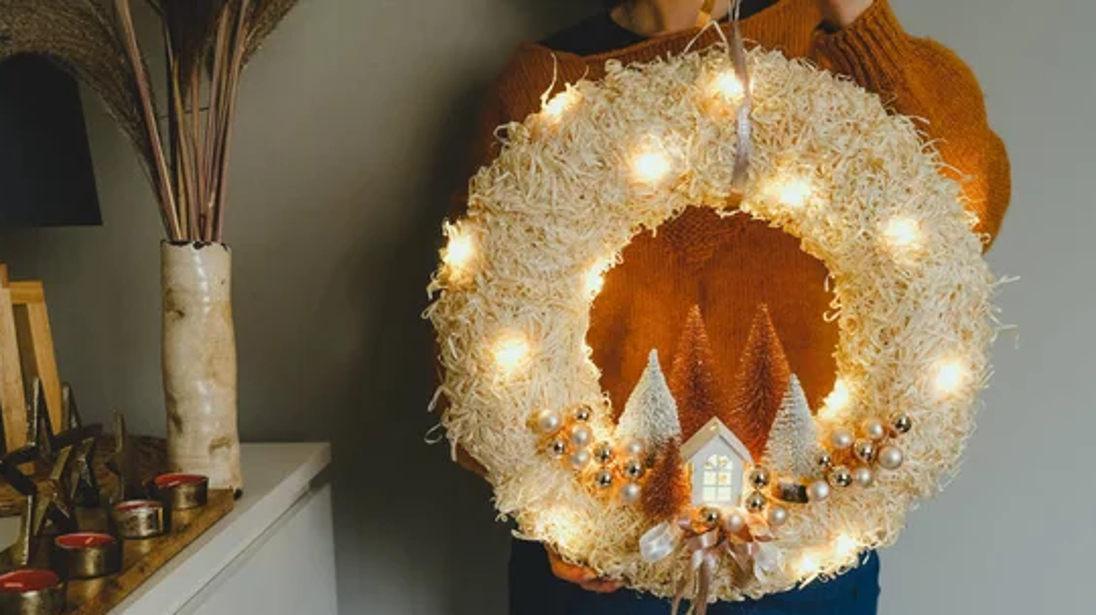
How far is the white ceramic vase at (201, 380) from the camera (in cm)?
96.9
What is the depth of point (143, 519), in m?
0.82
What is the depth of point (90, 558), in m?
0.73
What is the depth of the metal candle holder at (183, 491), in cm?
88.9
